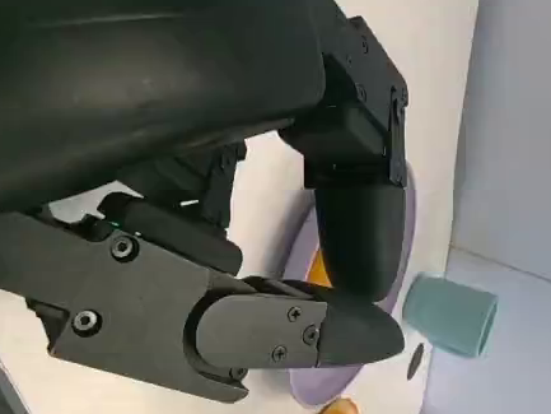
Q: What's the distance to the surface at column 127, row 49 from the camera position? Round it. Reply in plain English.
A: The scene depth at the surface at column 127, row 49 is 6 centimeters.
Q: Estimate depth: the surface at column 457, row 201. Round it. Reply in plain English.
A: The range from the camera to the surface at column 457, row 201 is 64 centimeters.
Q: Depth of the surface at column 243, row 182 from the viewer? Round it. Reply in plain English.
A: The range from the camera to the surface at column 243, row 182 is 26 centimeters.
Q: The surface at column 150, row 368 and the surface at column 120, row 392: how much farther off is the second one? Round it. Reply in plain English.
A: The difference in camera distance, the surface at column 120, row 392 minus the surface at column 150, row 368, is 14 centimeters.
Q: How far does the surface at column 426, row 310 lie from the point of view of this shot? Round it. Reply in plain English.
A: The surface at column 426, row 310 is at a depth of 57 centimeters.
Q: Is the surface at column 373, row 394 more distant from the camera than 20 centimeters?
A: yep
